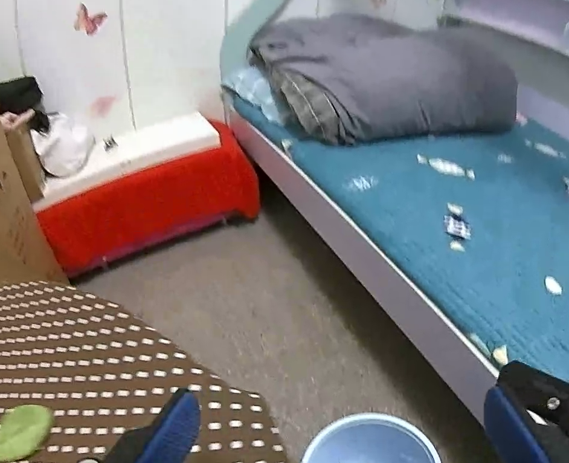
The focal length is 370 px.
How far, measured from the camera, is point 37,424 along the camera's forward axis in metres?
0.167

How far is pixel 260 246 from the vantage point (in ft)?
4.480

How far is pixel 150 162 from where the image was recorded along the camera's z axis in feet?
3.877

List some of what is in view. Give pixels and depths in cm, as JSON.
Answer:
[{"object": "brown dotted cloth", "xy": [65, 343], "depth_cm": 22.0}, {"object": "teal candy-print cover", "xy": [548, 246], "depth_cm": 68.7}, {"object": "red-covered bench", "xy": [150, 203], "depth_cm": 121.1}]

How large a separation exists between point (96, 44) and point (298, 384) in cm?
134.2

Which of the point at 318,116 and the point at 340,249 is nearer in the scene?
the point at 340,249

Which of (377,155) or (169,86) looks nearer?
(377,155)

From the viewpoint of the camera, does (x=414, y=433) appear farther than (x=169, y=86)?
No

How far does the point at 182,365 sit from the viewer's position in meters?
0.205

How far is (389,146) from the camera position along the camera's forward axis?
1.051 m

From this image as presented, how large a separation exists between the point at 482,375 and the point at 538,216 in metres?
0.504

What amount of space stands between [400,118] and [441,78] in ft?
0.685

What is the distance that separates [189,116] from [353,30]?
27.86 inches

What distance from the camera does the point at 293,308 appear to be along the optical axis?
1132 millimetres

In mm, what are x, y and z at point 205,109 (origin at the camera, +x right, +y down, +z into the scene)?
(-339, -513, 1475)

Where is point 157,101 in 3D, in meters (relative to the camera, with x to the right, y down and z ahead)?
(-0.513, -0.523, 1.363)

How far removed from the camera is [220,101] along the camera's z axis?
1.480 m

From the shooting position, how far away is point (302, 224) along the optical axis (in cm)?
145.6
